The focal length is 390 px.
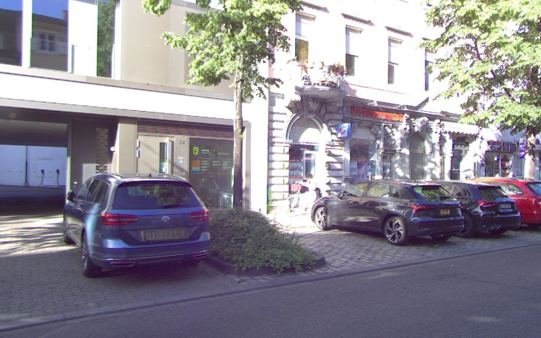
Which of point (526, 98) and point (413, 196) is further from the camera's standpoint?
point (526, 98)

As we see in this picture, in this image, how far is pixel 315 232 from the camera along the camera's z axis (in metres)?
9.90

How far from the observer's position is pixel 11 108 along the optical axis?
10575mm

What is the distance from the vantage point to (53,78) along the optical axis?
10.4 m

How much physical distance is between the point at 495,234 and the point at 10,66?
43.2 ft

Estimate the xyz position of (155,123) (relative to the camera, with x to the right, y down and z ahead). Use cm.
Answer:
(-358, -137, 1208)

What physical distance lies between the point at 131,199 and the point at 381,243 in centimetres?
573

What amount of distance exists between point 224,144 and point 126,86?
23120 millimetres

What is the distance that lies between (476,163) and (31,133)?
22292 mm

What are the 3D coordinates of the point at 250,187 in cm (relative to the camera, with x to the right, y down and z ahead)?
(-72, 64, 1374)

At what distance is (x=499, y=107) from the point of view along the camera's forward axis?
1260cm

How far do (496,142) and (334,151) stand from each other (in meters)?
11.8

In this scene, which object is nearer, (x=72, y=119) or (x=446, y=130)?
(x=72, y=119)

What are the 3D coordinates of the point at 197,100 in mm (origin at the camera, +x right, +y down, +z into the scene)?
(-2361, -2152, 12627)

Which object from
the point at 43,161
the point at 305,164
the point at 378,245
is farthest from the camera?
the point at 43,161

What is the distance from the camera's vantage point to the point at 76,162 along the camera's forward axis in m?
11.6

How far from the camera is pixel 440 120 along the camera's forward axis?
19745 millimetres

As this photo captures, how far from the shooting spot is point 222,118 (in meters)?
13.1

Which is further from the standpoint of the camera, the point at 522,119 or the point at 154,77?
the point at 522,119

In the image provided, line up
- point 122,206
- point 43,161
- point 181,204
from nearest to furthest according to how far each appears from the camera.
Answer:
point 122,206, point 181,204, point 43,161

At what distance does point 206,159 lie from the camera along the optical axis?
33828 millimetres

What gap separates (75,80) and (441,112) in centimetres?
1625

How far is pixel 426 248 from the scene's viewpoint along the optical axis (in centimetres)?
823
